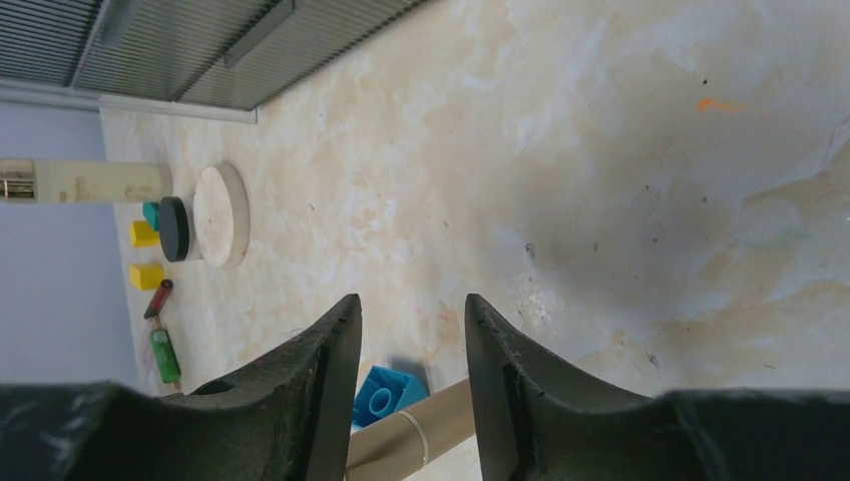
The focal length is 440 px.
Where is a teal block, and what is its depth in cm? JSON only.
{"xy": [145, 212], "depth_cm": 50.6}
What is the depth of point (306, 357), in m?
0.09
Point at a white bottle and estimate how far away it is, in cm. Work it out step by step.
Location: (39, 180)
Edges: (86, 161), (86, 201)
Apparent size = 201 - 161 = 40 px
Physical size ≈ 3.9 cm
Distance from the camera = focal length · physical size / apparent size = 440 · 3.9 / 40 = 42.9 cm
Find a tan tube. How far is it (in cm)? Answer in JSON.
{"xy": [397, 445], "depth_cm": 14.2}
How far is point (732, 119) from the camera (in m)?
0.12
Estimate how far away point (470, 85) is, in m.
0.18
